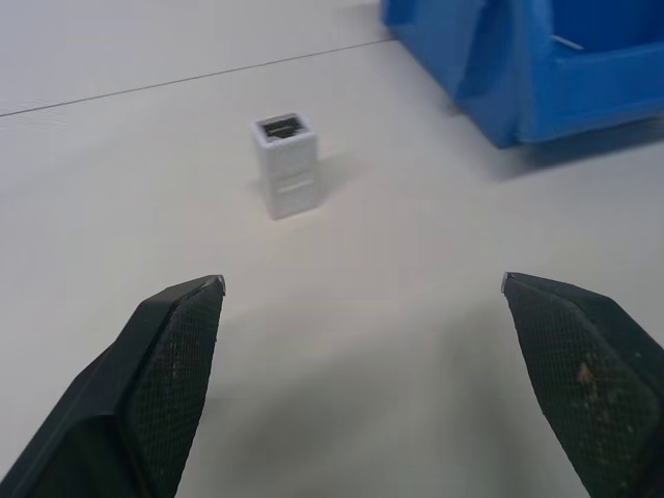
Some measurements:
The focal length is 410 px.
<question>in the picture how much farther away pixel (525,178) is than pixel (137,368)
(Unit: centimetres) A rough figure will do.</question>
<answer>11</answer>
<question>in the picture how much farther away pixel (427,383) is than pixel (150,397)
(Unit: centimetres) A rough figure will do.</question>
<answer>5</answer>
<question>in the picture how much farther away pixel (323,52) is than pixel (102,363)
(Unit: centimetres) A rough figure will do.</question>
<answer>17</answer>
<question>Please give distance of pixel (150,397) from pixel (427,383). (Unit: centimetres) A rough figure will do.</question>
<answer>7</answer>
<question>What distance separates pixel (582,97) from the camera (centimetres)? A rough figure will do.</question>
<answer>15</answer>
